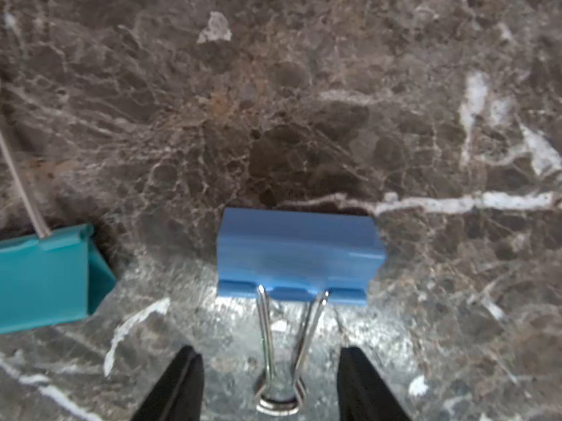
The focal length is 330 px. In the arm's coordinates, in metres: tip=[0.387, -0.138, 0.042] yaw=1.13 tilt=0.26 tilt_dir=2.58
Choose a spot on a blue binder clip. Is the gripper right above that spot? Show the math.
Blue binder clip: pixel (292, 256)
Spot straight below the gripper: (267, 306)
Error right in the image: about 0.007 m
Error up in the image: about 0.025 m
Image right, in the arm's axes = (cos(yaw), sin(yaw)) = (cos(1.13), sin(1.13)) = (0.427, 0.904)
Image up, in the arm's axes = (-sin(yaw), cos(yaw)) = (-0.904, 0.427)
Move = error right * image right + error up * image up = 0.007 * (0.427, 0.904) + 0.025 * (-0.904, 0.427) = (-0.020, 0.017) m
New position = tip + move = (0.387, -0.138) + (-0.020, 0.017) = (0.367, -0.121) m
Distance to move = sqrt((-0.020)^2 + 0.017^2) = 0.026 m
Lined up (within 0.02 m)? 0.026 >= 0.02, so no
